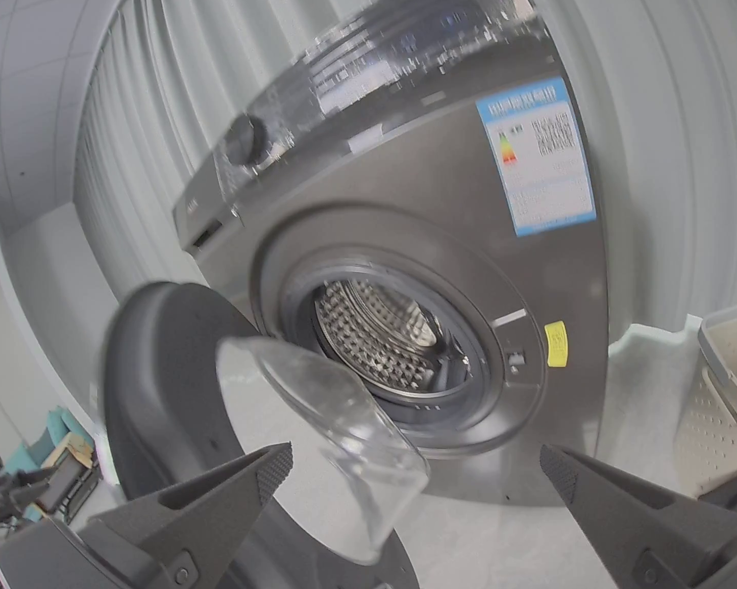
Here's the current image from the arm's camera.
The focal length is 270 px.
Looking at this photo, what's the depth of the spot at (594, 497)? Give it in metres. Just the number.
0.049
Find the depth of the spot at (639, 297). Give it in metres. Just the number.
0.572
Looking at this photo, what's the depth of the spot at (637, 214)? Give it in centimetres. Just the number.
50.4
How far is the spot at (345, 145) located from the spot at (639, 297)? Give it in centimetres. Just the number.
94.1
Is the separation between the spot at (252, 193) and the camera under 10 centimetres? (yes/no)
No.
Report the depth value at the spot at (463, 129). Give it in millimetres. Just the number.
177
